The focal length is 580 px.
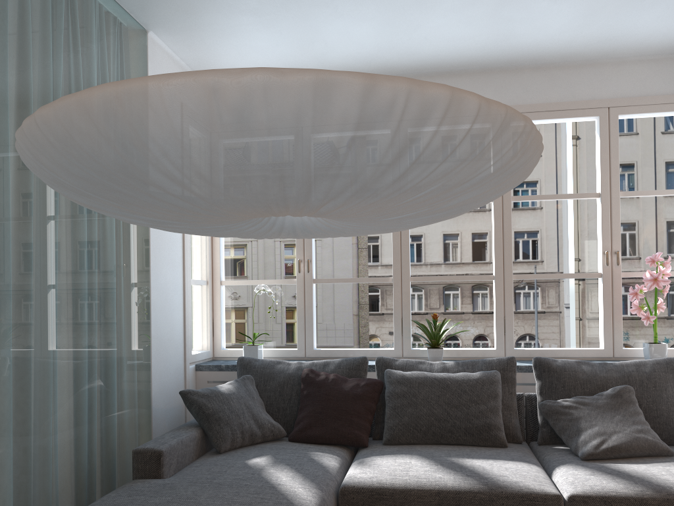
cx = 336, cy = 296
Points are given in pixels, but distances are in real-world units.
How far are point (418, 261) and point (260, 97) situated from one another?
59.0 m

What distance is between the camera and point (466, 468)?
2701mm

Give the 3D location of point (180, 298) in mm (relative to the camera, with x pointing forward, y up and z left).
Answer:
(3731, -8, 1002)

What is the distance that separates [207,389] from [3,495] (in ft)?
4.02

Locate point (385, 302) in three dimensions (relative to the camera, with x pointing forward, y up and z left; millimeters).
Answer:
(60477, -547, -5027)

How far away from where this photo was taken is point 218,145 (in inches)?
45.3

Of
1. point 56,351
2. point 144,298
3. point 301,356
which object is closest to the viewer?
point 56,351

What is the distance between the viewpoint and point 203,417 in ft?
10.2

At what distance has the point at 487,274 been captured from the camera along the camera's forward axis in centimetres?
5654

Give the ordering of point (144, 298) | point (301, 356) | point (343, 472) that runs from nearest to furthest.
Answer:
point (343, 472) < point (144, 298) < point (301, 356)

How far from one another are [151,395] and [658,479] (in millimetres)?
2584

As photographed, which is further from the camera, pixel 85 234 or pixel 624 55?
pixel 624 55

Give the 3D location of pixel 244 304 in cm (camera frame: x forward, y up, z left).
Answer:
(6370, -79, 1012)

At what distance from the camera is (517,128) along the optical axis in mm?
1315

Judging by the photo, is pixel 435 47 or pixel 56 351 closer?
pixel 56 351

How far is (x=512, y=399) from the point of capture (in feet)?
10.8

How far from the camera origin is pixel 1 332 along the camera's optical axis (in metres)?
2.17

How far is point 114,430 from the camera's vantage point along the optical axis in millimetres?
2927

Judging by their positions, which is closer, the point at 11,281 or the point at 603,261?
the point at 11,281

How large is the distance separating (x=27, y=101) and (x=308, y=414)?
203 centimetres

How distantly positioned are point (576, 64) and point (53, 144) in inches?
143

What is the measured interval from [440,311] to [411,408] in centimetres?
5597

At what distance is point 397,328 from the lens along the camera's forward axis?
4046 millimetres
